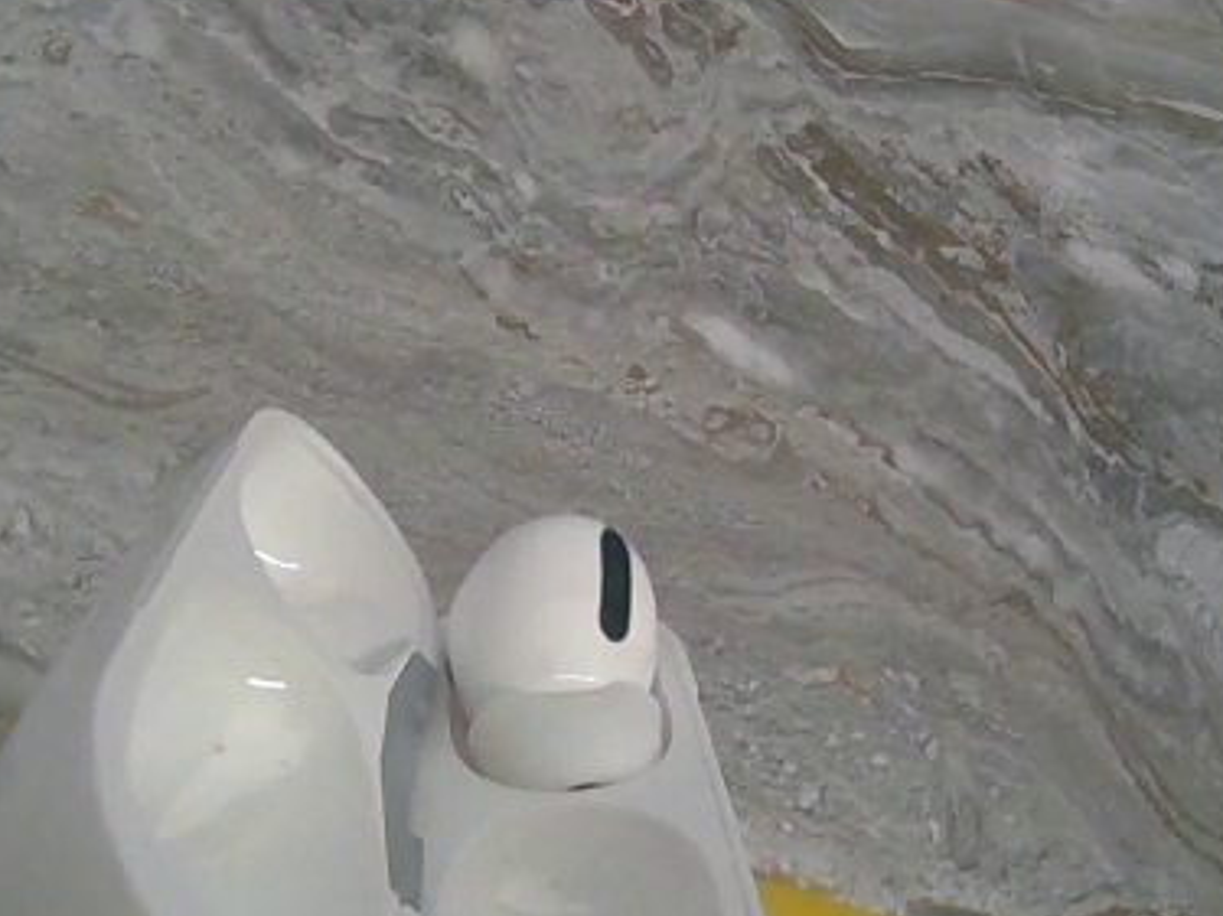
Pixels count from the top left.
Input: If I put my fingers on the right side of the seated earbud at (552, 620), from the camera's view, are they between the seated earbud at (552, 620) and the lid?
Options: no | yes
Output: no
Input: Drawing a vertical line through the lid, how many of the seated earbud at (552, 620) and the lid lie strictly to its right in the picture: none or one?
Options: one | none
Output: one
